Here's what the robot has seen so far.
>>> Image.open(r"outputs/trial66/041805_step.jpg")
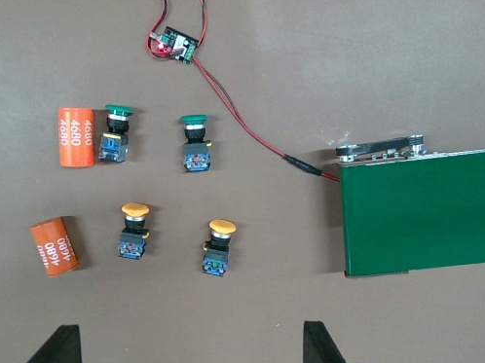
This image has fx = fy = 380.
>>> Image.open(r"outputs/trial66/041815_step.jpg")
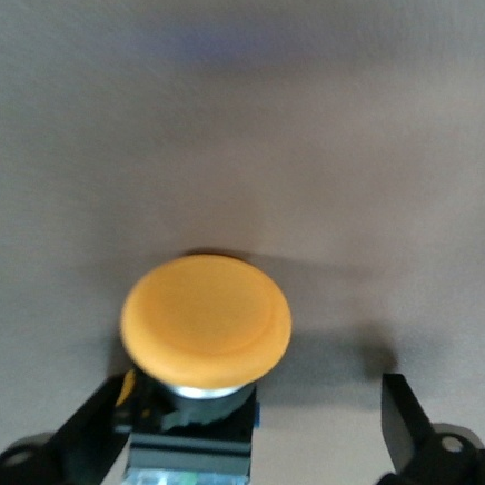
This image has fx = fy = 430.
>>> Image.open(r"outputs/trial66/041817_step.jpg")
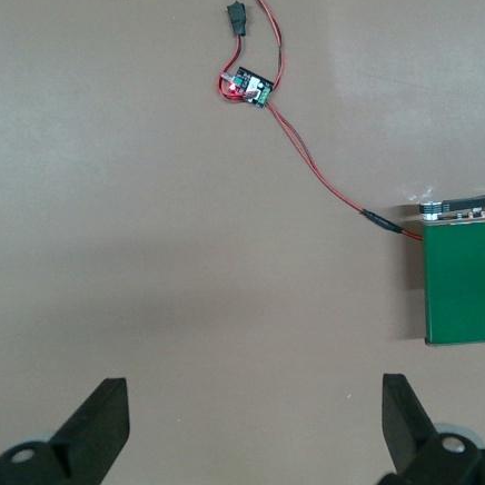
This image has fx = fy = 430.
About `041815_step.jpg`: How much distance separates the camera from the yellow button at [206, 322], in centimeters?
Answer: 9.8 cm.
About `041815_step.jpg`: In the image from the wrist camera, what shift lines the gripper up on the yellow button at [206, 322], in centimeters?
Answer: Left: 0.7 cm / up: 4.5 cm.
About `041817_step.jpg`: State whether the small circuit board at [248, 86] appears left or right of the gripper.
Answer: Left.
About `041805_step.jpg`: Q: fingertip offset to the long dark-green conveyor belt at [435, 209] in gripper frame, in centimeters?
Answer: Right: 29.1 cm / up: 0.7 cm / forward: 32.3 cm.
